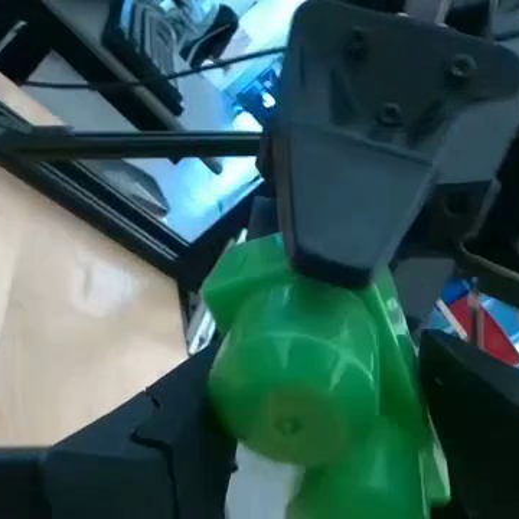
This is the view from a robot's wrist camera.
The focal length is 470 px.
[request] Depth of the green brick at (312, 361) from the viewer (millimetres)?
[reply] 69 mm.
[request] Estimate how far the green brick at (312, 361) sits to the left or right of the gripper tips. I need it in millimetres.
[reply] Left: 6 mm.
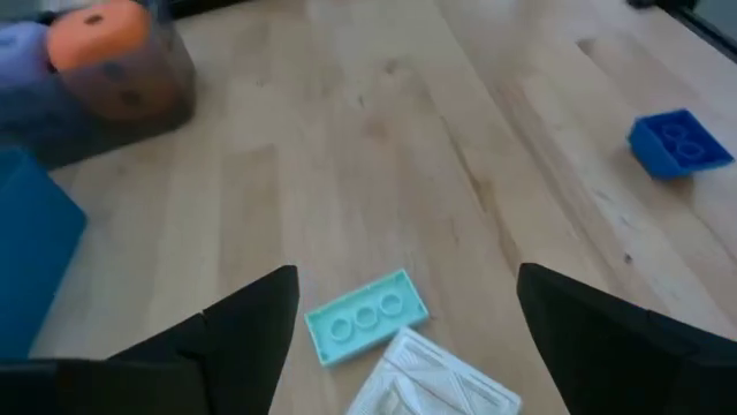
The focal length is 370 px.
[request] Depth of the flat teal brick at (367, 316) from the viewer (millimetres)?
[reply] 208 mm.
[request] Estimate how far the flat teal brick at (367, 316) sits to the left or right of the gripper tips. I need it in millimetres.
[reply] Left: 12 mm.
